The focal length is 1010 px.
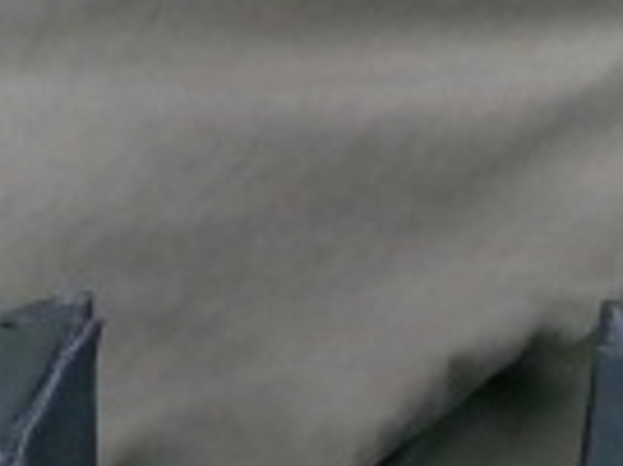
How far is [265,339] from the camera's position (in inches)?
6.16

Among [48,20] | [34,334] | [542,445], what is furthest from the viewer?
[48,20]

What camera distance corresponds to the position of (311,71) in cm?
17.7

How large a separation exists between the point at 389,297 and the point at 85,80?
65mm

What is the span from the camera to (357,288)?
161 millimetres

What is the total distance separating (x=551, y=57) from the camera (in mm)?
177

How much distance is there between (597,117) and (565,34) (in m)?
0.018

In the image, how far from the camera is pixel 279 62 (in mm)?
178

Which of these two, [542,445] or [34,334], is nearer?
[34,334]

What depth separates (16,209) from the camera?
16.0 cm

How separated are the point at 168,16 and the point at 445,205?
0.059 m

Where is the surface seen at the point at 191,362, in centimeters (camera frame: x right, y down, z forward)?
(-1.9, 2.0, 15.3)

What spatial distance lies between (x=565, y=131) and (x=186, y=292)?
6.8 centimetres

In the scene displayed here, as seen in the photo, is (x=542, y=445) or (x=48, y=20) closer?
(x=542, y=445)

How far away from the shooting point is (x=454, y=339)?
5.88 inches

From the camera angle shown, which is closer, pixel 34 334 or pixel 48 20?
pixel 34 334

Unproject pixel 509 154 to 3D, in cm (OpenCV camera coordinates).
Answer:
(3.2, -1.3, 16.9)

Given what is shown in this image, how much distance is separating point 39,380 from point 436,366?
7.6cm

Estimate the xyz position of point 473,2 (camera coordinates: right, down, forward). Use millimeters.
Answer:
(28, -40, 180)

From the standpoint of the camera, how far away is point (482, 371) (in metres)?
0.147

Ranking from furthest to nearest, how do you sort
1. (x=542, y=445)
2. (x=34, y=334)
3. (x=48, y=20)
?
1. (x=48, y=20)
2. (x=542, y=445)
3. (x=34, y=334)

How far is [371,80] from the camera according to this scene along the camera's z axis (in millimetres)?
176
